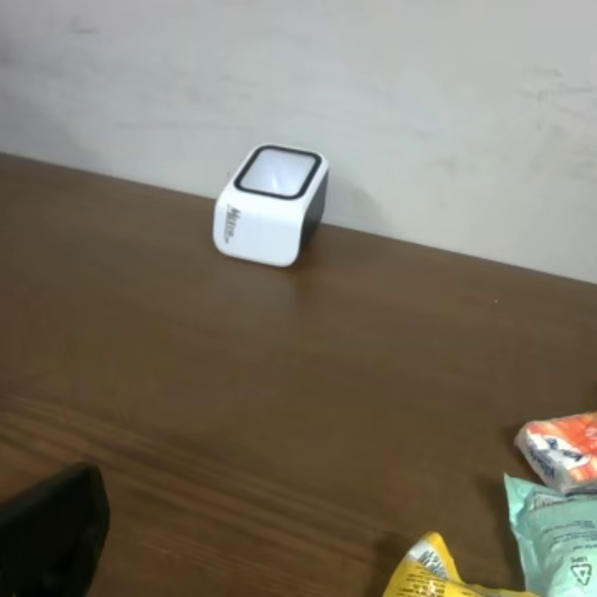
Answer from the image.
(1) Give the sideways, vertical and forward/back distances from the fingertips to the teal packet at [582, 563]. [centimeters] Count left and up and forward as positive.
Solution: -10, -14, +10
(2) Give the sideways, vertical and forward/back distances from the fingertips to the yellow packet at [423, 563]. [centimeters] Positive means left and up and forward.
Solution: -2, -13, +10
